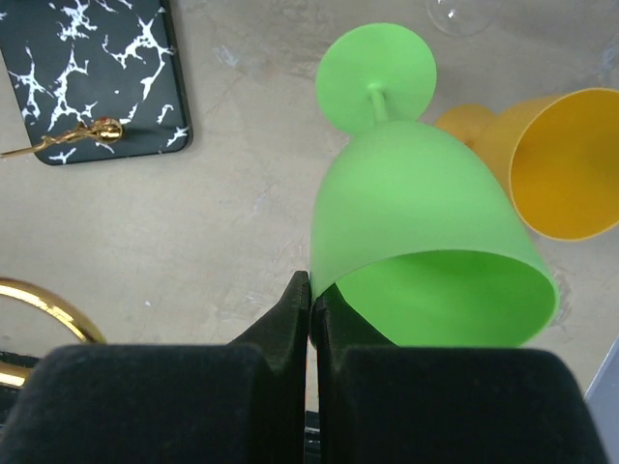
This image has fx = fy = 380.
camera proximity pixel column 520, row 407 vs pixel column 502, row 333:
Pixel column 520, row 407.
more distant: pixel column 267, row 168 or pixel column 434, row 284:
Pixel column 267, row 168.
measured depth of pixel column 299, row 121:
351 millimetres.
larger camera distance pixel column 35, row 115 or pixel column 361, row 289:
Pixel column 35, row 115.
